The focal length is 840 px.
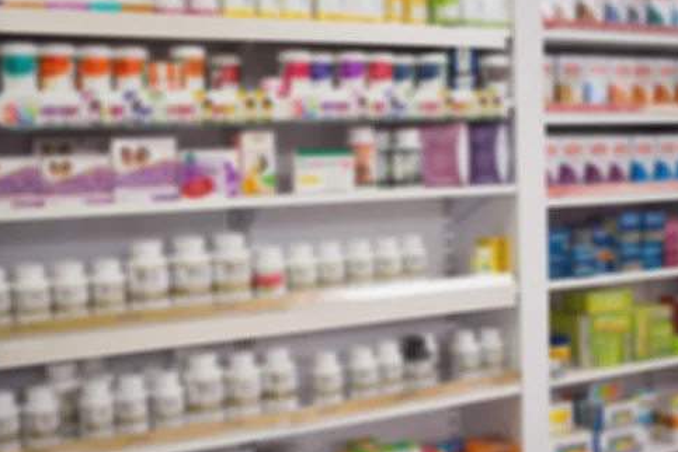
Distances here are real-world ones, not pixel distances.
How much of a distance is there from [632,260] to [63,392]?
7.33 ft

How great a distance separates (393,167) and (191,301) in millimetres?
843

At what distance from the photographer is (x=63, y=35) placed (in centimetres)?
258

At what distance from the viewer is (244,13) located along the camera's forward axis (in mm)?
2648

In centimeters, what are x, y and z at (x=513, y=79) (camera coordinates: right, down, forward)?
(64, -54, 310)

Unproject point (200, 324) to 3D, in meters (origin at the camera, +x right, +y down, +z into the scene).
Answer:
(-0.43, 0.31, 2.59)

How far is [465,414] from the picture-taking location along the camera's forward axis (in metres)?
3.48

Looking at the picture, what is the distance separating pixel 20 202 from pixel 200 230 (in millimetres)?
709

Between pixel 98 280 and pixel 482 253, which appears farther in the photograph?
pixel 482 253

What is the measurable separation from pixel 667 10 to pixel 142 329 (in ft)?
8.02

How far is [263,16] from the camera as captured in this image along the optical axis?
267 cm

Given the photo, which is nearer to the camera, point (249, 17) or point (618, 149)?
point (249, 17)

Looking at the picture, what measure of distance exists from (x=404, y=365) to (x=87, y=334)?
1125 mm

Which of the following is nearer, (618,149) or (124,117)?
(124,117)

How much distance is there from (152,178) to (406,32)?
3.29 feet

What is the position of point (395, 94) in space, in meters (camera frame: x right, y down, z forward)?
(0.19, -0.45, 2.86)

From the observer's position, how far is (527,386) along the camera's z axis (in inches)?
125

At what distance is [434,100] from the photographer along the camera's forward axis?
2.91 m

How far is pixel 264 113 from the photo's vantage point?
2.65 m

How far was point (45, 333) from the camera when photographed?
243 centimetres

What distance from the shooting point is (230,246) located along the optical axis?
8.75 feet
